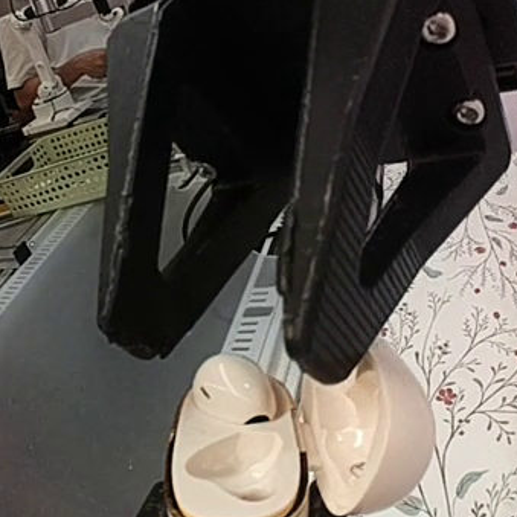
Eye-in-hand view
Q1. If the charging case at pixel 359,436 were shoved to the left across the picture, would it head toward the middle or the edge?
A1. the middle

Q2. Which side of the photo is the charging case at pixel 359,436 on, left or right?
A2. right

